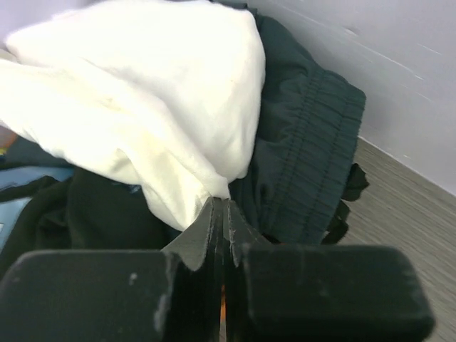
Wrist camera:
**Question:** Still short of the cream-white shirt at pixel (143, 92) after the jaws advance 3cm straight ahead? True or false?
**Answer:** True.

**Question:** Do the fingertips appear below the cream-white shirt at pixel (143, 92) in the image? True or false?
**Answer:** True.

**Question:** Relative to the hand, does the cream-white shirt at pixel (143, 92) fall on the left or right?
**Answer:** Going by the photo, left.

